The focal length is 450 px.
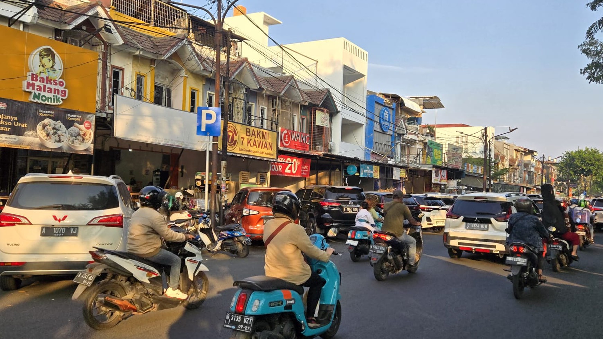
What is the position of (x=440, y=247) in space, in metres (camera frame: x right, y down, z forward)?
(4.43, 2.48, 14.28)

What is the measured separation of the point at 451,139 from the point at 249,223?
59.0 metres

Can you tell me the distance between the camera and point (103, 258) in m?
4.97

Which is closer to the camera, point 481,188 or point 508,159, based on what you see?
point 481,188

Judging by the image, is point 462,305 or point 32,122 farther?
point 32,122

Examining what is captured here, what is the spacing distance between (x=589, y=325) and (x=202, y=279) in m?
5.25

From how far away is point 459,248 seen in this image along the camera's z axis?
35.9 ft

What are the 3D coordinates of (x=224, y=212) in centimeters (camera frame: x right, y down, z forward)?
(-295, 165, 1714)

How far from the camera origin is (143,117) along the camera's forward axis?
1555 centimetres

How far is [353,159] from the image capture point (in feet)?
89.4

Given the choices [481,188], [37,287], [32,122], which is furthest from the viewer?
[481,188]

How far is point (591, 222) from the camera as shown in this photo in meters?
15.1

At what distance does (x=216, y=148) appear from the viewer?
14.4 meters

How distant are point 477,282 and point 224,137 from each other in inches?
395

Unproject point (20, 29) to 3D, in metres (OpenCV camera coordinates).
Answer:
(-8.48, -4.21, 13.49)

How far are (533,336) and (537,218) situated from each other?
2.98 metres

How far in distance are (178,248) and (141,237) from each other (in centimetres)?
91

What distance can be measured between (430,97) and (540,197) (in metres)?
31.1

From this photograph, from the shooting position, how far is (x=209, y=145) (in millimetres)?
14180

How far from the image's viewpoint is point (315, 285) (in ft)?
15.0

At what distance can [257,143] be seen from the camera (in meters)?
20.8

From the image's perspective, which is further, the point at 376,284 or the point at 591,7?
the point at 591,7

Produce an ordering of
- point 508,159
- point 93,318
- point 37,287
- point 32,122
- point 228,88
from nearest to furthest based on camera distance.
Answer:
point 93,318 < point 37,287 < point 32,122 < point 228,88 < point 508,159
